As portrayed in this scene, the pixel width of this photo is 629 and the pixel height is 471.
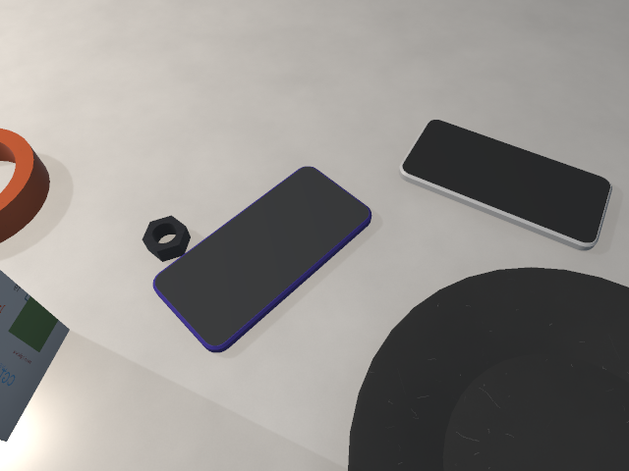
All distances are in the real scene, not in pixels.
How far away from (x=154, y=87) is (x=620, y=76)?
415mm

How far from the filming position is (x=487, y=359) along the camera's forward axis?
26.7cm

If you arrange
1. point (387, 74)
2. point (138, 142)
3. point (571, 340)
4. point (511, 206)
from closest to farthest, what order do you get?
point (571, 340) < point (511, 206) < point (138, 142) < point (387, 74)

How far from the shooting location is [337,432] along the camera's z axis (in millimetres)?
251

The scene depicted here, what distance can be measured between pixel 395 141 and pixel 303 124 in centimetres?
7.7

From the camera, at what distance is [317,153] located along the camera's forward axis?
1.201ft

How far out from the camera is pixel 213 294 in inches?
11.38

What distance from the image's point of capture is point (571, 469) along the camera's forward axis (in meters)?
0.24

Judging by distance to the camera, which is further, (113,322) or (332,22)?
(332,22)

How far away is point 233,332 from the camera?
10.84 inches

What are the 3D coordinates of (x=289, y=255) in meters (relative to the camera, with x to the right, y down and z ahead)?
(-0.016, 0.013, 0.304)

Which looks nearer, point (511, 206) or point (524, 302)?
point (524, 302)

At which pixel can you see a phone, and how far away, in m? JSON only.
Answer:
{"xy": [260, 257], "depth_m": 0.304}

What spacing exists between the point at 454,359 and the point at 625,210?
0.592ft

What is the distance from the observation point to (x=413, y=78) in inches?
16.38

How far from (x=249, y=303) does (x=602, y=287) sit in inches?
8.37

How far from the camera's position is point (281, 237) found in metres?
0.31

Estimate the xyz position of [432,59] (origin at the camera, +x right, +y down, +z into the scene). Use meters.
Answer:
(0.110, -0.164, 0.430)
